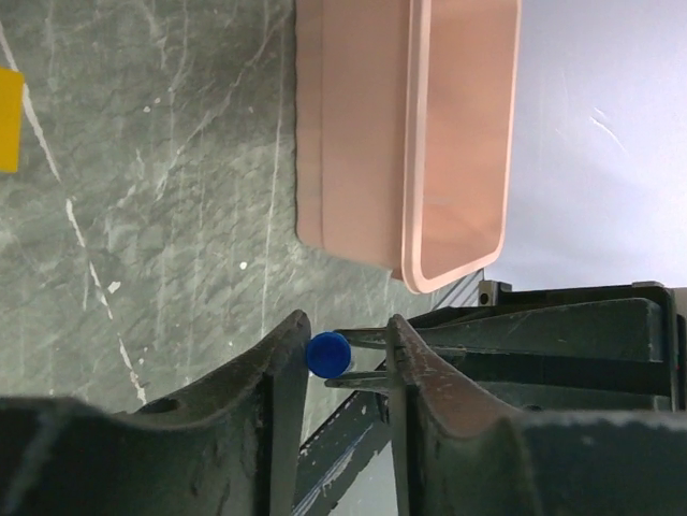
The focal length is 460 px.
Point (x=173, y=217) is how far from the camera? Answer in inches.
13.7
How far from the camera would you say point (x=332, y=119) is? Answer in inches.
15.6
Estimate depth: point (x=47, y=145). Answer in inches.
10.9
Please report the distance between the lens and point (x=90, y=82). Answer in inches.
11.4
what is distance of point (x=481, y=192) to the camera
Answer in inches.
20.0
